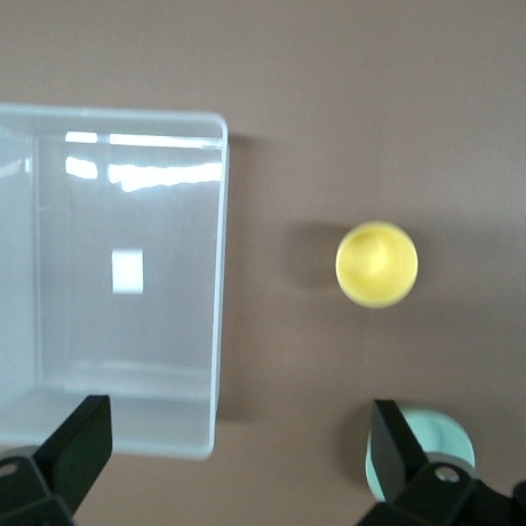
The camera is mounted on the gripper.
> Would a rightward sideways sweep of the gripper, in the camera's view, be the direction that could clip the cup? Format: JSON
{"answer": "yes"}
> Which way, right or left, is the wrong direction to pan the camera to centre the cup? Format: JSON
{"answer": "left"}
